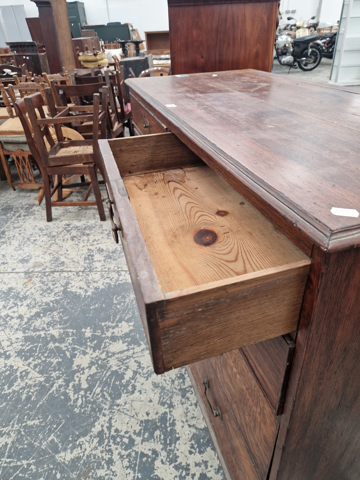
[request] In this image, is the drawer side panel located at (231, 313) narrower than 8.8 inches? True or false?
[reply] true
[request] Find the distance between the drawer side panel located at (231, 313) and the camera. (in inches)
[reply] 28.8
